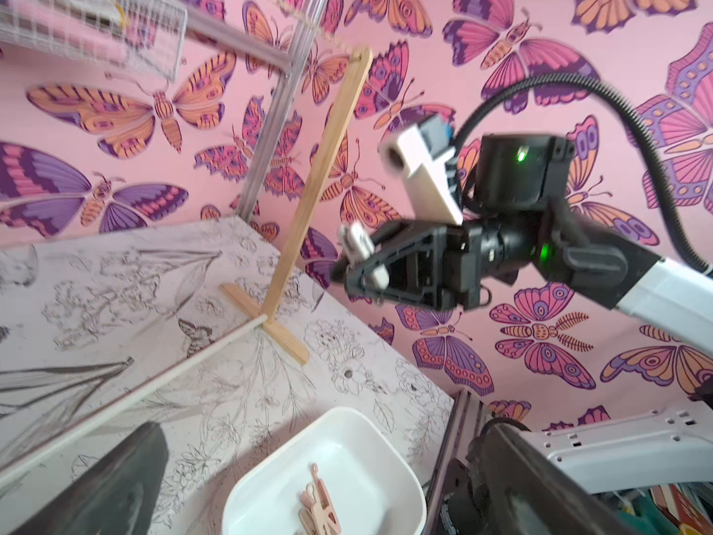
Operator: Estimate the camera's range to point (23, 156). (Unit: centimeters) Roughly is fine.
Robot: Approx. 45 cm.
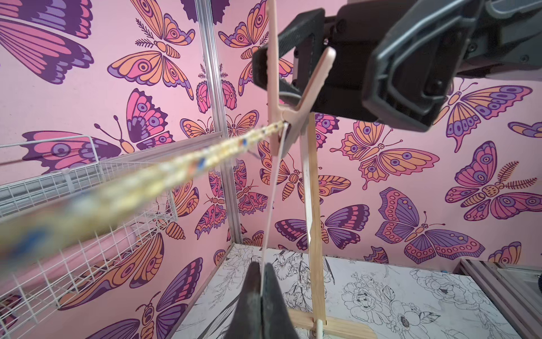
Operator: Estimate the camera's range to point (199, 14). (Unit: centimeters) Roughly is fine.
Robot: Approx. 61 cm.
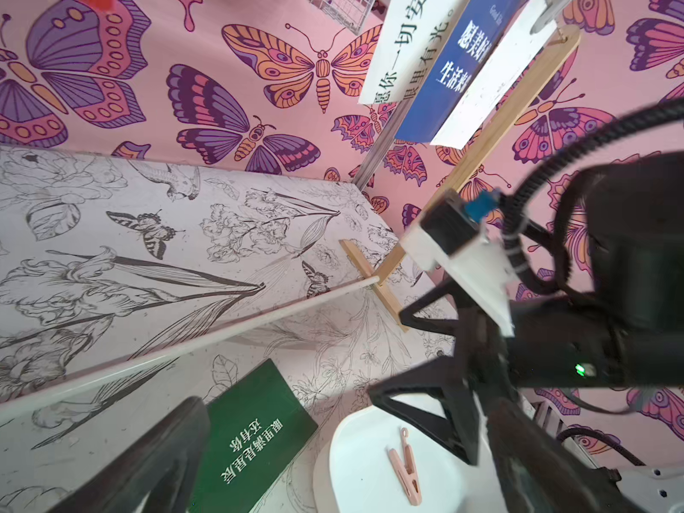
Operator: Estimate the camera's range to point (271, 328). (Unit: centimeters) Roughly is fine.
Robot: Approx. 42 cm.
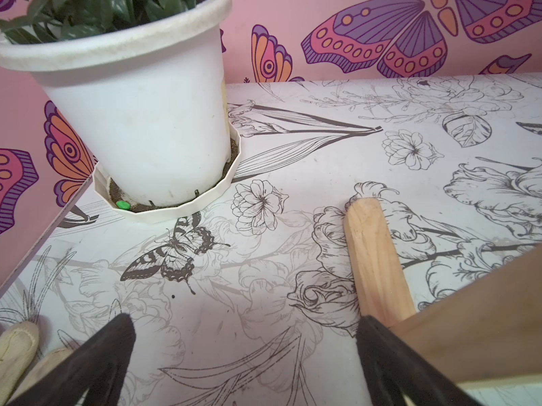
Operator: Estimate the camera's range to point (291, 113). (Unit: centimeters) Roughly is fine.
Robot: Approx. 32 cm.
